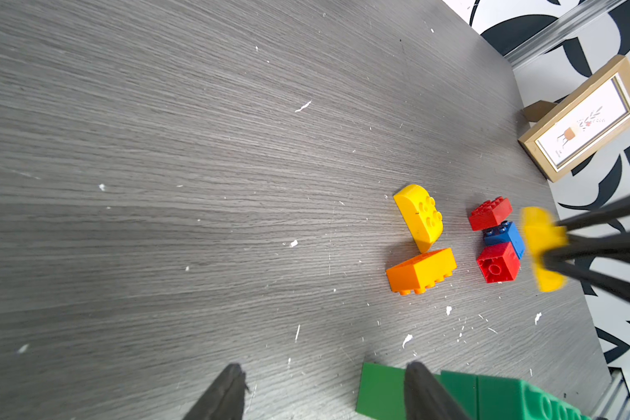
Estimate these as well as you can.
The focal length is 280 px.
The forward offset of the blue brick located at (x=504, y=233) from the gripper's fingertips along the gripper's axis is 0.252 m.
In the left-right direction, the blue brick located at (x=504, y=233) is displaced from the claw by 0.238 m right.
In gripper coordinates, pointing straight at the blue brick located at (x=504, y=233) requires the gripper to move down.
